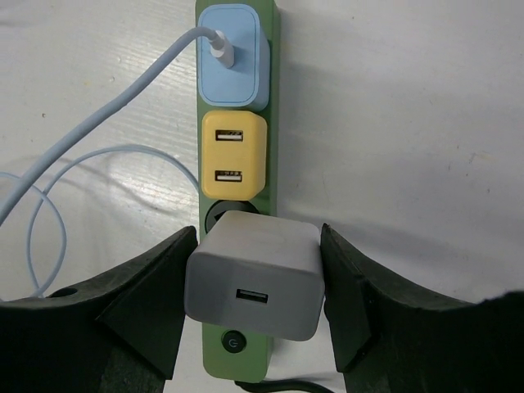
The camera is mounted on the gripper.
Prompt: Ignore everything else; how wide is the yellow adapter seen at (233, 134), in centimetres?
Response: 2.9 centimetres

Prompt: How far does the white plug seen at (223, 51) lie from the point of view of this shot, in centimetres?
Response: 12.5 centimetres

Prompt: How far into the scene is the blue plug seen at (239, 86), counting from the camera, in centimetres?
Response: 14.0 centimetres

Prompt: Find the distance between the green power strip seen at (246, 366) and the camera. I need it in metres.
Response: 0.216 metres

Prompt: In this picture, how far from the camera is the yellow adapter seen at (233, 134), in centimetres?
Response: 14.2 centimetres

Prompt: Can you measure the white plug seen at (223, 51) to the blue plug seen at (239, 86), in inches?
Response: 0.7 inches

